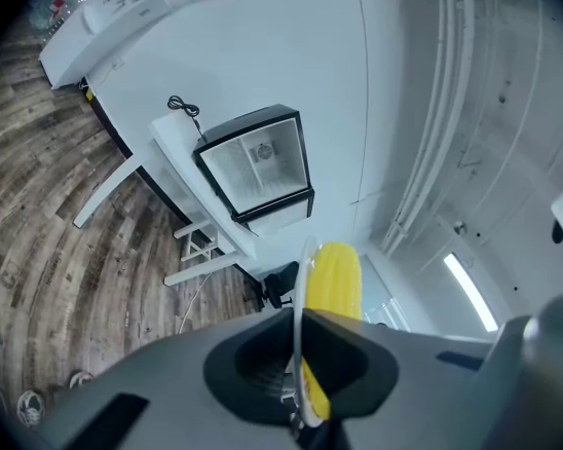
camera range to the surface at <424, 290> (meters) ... 2.09
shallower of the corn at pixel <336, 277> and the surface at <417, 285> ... corn at pixel <336, 277>
